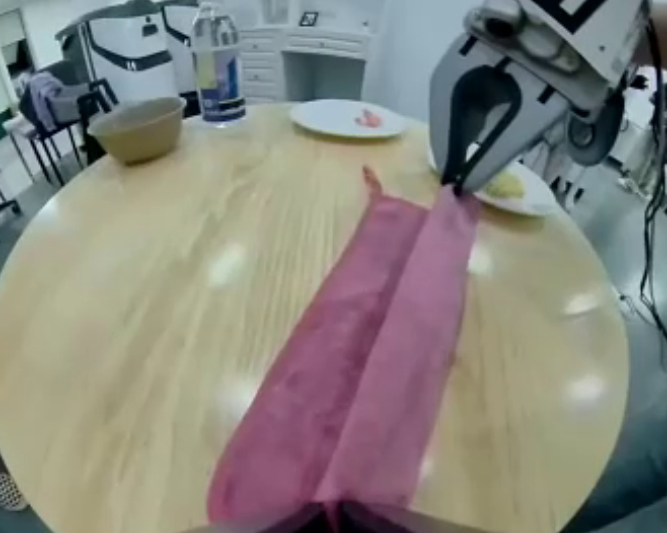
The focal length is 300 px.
Operator: how far apart the spot at pixel [138, 323] and the spot at pixel [173, 309]
Measure in m. Format: JSON
Robot: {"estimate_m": 0.024}
Operator: distance camera the spot at pixel [136, 106]
Measure in m. Format: JSON
Robot: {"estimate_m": 0.355}
Operator: Which is farther away in this picture, the spot at pixel [361, 398] or the spot at pixel [240, 201]? Format: JSON
Robot: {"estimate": "spot at pixel [240, 201]"}
